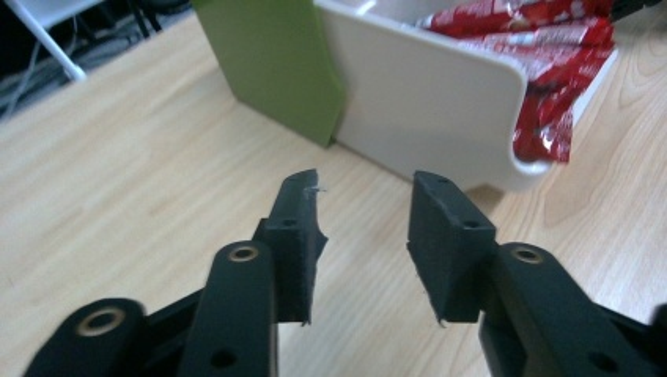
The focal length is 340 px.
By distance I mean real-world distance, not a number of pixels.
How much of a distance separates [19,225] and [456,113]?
338mm

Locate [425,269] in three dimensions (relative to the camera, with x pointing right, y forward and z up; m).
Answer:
(0.025, 0.093, -0.022)

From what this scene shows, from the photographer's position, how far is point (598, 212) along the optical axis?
0.684ft

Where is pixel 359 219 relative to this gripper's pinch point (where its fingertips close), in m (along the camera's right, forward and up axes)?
(0.008, 0.118, -0.013)

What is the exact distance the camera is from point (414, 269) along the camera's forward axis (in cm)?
20.6

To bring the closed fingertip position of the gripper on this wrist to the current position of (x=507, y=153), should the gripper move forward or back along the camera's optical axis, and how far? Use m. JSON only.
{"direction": "forward", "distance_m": 0.047}

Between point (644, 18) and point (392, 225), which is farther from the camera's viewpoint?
point (644, 18)

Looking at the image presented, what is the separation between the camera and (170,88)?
1.167 ft

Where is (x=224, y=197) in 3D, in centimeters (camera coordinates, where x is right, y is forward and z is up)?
(-8.3, 25.9, -0.6)

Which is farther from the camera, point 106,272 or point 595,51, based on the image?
point 106,272

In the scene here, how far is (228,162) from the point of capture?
0.280 meters

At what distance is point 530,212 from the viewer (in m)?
0.216

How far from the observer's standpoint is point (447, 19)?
234mm

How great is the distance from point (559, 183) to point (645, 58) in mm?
159

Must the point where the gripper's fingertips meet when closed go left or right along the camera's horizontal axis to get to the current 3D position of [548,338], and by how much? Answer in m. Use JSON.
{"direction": "right", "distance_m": 0.022}

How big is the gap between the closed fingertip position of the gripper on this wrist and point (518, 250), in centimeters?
5.1

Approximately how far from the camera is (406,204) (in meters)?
0.233

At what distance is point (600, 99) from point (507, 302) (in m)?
0.278

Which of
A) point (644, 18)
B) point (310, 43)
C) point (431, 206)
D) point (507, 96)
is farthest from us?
point (644, 18)

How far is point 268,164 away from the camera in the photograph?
0.894ft

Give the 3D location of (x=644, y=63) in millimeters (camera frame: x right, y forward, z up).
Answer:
(253, 277, 102)

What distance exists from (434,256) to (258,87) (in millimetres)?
231

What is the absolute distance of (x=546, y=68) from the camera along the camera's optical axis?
164mm

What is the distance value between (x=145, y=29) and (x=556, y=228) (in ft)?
3.943

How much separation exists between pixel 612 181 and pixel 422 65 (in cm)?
16.2

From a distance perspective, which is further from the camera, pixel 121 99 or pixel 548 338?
pixel 121 99

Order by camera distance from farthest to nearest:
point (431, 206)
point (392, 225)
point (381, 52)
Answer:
1. point (392, 225)
2. point (381, 52)
3. point (431, 206)
